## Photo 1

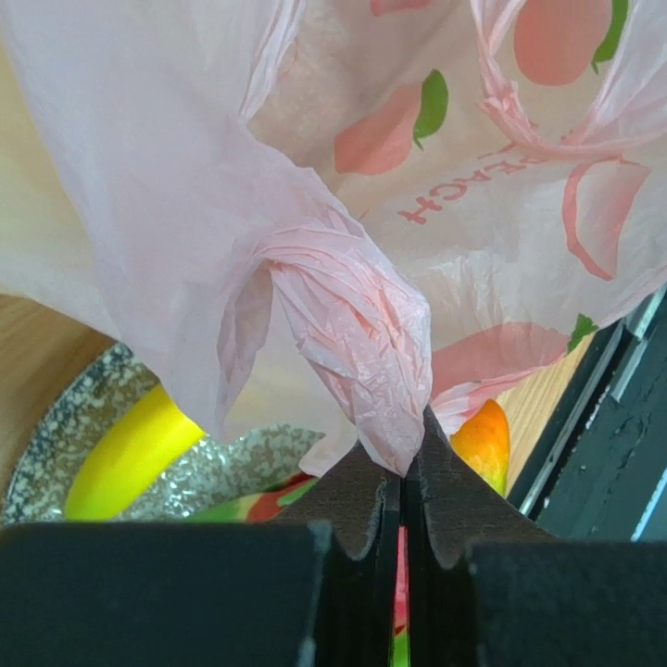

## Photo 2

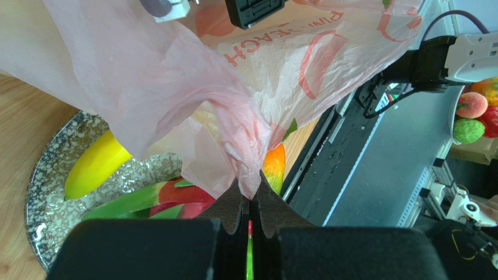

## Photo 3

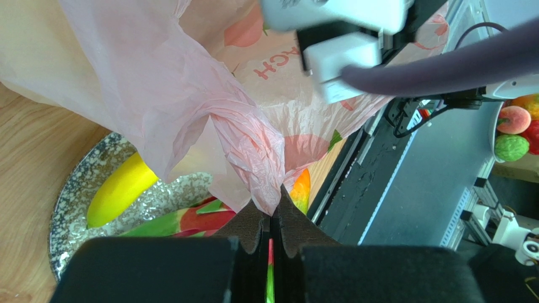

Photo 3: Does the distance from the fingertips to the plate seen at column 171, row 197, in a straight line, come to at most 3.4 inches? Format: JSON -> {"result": false}
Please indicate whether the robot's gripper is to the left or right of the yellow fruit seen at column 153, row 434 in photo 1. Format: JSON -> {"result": "right"}
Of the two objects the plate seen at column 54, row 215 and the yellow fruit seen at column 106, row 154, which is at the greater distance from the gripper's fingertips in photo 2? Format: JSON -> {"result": "plate"}
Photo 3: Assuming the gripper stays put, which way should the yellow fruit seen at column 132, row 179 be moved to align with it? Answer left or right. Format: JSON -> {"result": "right"}
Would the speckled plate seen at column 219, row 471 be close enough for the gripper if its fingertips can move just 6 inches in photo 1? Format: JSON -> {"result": false}
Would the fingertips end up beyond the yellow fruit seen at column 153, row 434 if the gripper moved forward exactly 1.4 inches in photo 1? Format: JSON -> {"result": false}
